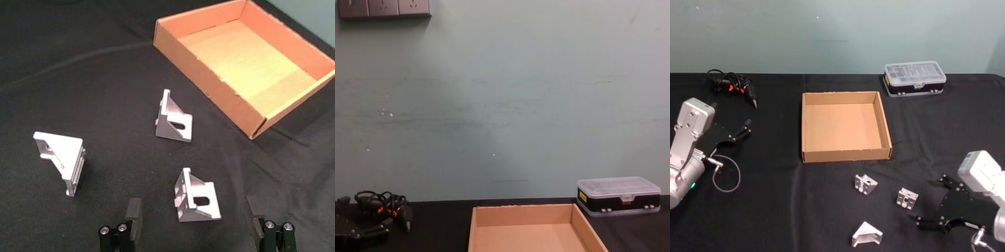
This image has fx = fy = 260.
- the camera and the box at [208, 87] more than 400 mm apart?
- no
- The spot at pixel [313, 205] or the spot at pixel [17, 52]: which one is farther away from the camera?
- The farther one is the spot at pixel [17, 52].
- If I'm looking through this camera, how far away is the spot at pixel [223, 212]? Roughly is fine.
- The camera is 242 mm from the spot at pixel [223, 212].
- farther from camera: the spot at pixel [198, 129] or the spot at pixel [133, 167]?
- The more distant is the spot at pixel [198, 129].
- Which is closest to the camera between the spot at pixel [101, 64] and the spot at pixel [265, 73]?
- The spot at pixel [101, 64] is closest.
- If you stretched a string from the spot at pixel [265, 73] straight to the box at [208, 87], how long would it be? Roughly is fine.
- My estimate is 120 mm.
